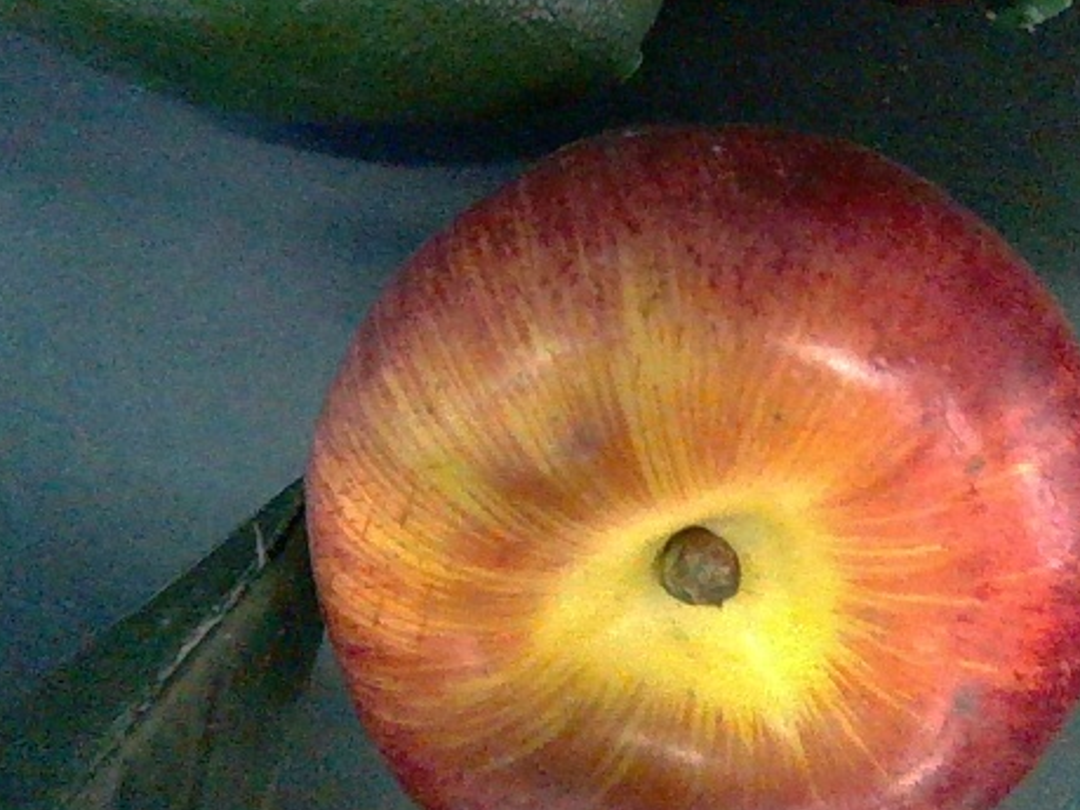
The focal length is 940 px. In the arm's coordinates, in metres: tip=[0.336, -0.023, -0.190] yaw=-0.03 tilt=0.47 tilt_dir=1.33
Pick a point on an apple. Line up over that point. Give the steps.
Apple: at (707, 509)
Spot straight below the gripper: (697, 515)
Offset right in the image ~ -0.004 m
Offset up in the image ~ 0.009 m
Image right, in the arm's axes = (cos(yaw), sin(yaw)) = (cos(-0.03), sin(-0.03)) = (1.000, -0.030)
Image up, in the arm's axes = (-sin(yaw), cos(yaw)) = (0.030, 1.000)
Move = offset right * image right + offset up * image up = -0.004 * (1.000, -0.030) + 0.009 * (0.030, 1.000) = (-0.004, 0.009) m
Goal = tip + move = (0.336, -0.023) + (-0.004, 0.009) = (0.332, -0.014) m
Distance to move = sqrt((-0.004)**2 + 0.009**2) = 0.010 m
Lined up to begin with (within 0.02 m)? 0.010 < 0.02, so yes
